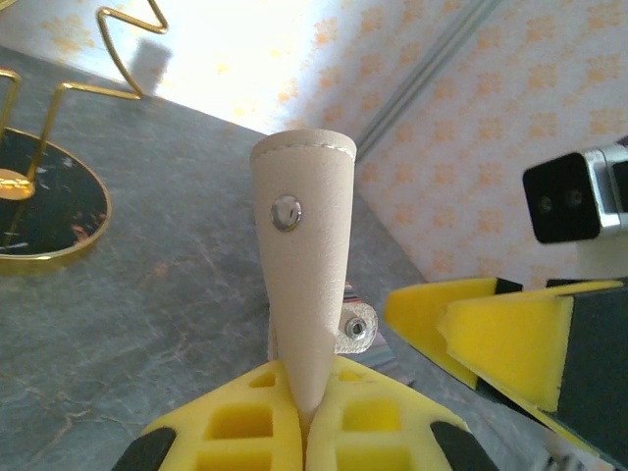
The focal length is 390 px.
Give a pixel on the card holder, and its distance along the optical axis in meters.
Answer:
(299,245), 0.070 meters

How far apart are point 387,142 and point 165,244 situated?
67.1 cm

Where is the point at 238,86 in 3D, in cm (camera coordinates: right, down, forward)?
(-12.4, -26.4, 68.0)

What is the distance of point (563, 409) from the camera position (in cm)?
10.8

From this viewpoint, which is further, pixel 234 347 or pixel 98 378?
pixel 234 347

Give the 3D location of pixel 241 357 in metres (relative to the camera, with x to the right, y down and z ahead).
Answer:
(-0.062, 0.112, 0.356)

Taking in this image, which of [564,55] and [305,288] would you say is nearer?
[305,288]

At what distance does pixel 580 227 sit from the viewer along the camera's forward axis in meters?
0.176

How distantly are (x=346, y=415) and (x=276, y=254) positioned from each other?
0.104ft

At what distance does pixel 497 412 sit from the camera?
0.578m

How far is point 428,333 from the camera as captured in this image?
0.626 ft

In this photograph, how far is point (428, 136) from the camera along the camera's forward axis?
2.816ft

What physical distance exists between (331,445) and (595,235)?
0.558 feet

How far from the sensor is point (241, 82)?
2.220ft

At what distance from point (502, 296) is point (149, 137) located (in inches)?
19.72

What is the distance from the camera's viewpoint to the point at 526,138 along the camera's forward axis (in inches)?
28.45

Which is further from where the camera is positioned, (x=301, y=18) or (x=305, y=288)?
(x=301, y=18)

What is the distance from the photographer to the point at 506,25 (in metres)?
0.760
